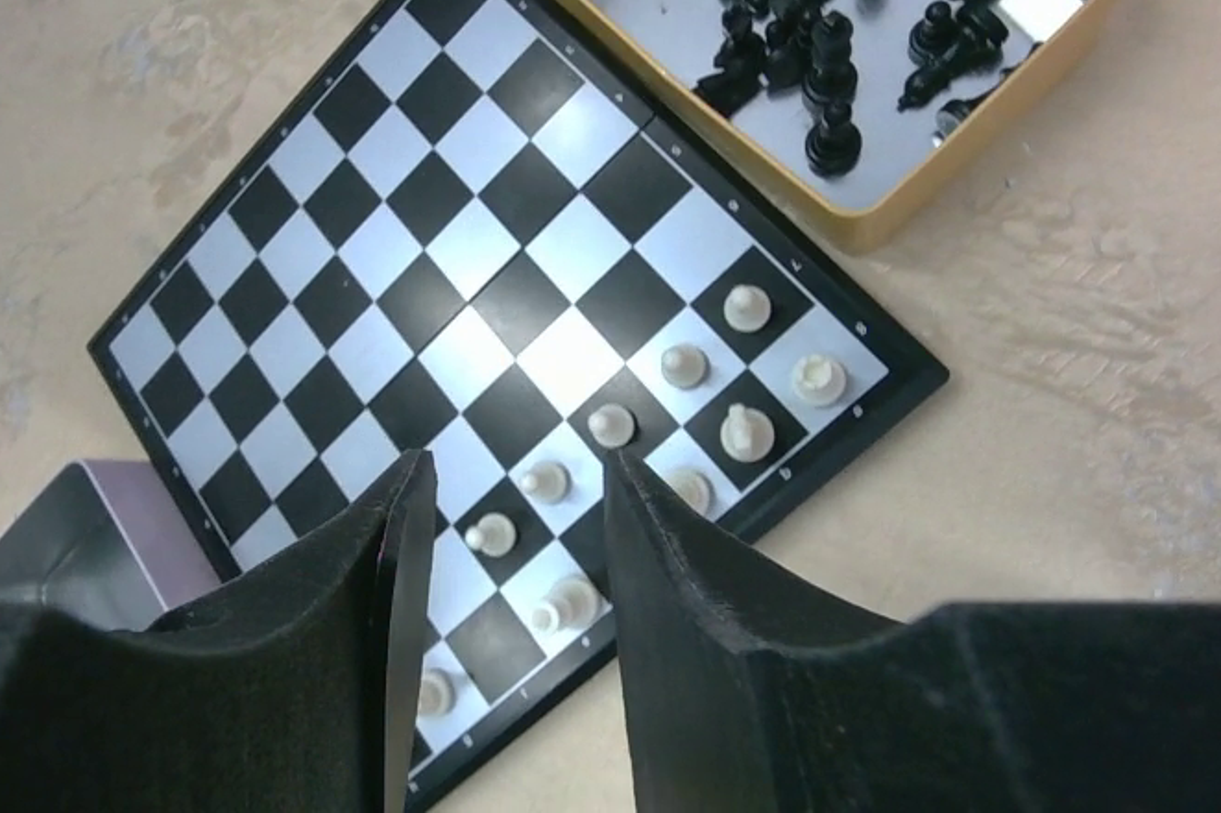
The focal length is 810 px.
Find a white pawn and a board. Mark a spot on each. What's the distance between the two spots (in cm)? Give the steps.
White pawn: pixel (749, 305), depth ≈ 27.7 cm
Board: pixel (475, 231), depth ≈ 33.0 cm
Offset across the image ≈ 10.4 cm
Depth offset = 33.0 − 27.7 = 5.3 cm
Distance = √(offset across the image² + depth offset²) = √(10.4² + 5.3²) = 11.7 cm
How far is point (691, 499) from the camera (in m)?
0.280
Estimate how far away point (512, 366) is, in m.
0.317
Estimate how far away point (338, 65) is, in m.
0.367
